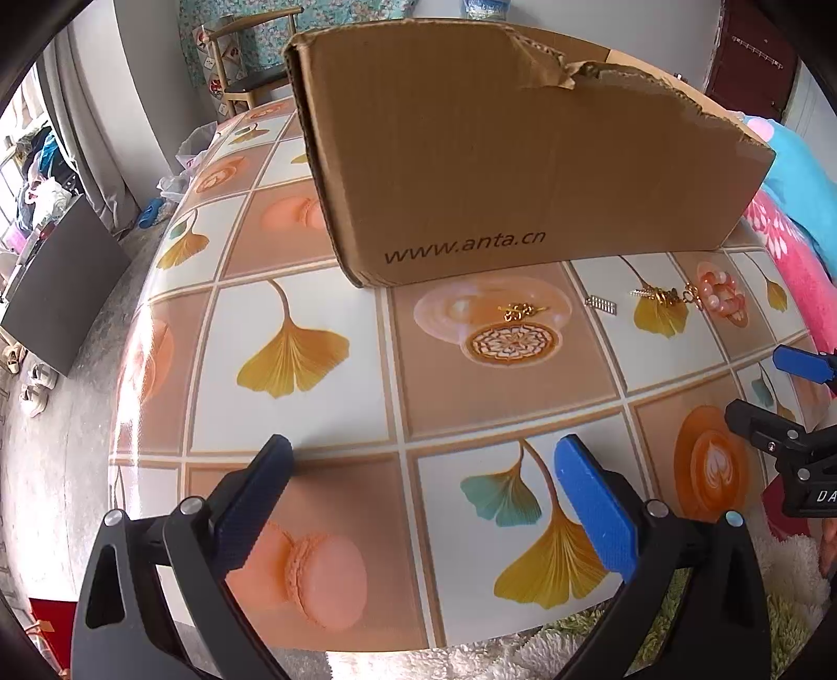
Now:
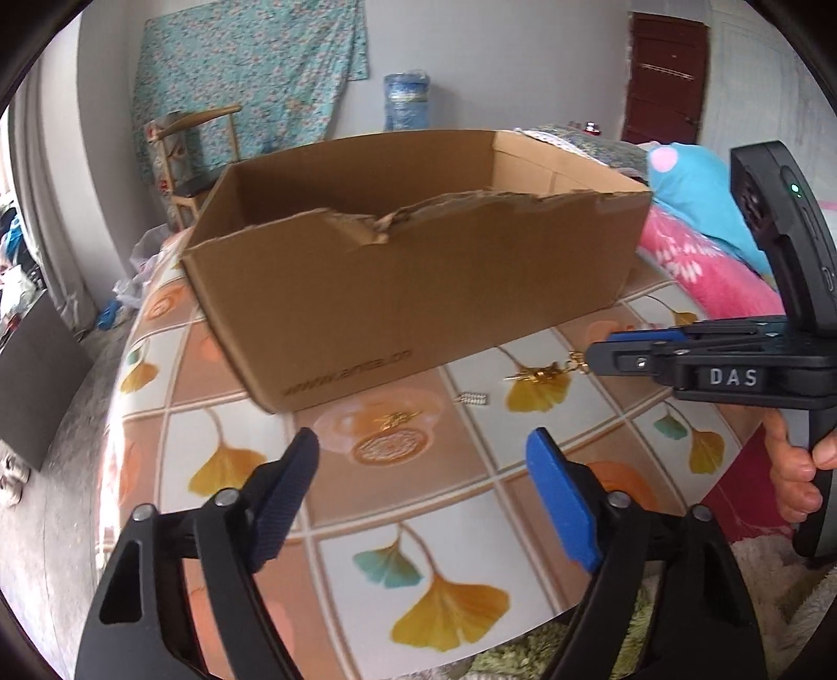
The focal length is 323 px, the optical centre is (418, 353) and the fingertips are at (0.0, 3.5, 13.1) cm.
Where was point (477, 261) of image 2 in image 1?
[640, 151]
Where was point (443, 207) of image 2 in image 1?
[628, 78]
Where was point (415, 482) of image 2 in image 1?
[541, 391]
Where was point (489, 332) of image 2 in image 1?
[621, 237]
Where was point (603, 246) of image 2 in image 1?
[731, 186]
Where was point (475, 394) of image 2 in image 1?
[603, 301]
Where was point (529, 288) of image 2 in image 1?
[669, 201]
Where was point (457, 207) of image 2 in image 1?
[640, 85]
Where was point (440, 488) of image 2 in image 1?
[568, 403]
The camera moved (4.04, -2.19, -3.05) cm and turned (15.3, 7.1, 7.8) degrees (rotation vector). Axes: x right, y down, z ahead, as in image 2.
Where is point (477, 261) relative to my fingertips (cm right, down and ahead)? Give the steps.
Match in image 1: (640, 151)
Lens distortion: too large to triangulate
Depth ≈ 15.4 cm
Right of the camera ≈ 2.9 cm
Down from the camera ≈ -4.6 cm
From the fingertips = (right, down, depth) - fingertips = (2.9, -4.6, 15.4) - (0.0, 3.5, 13.1) = (2.9, -8.1, 2.3) cm
Would closing now pinch that exact spot? no
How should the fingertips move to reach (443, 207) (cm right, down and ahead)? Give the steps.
Match in image 1: (628, 78)
Lens distortion: too large to triangulate
Depth ≈ 12.3 cm
Right of the camera ≈ 1.0 cm
Down from the camera ≈ -6.0 cm
From the fingertips = (right, down, depth) - fingertips = (1.0, -6.0, 12.3) - (0.0, 3.5, 13.1) = (1.0, -9.5, -0.8) cm
Would closing now pinch that exact spot? no
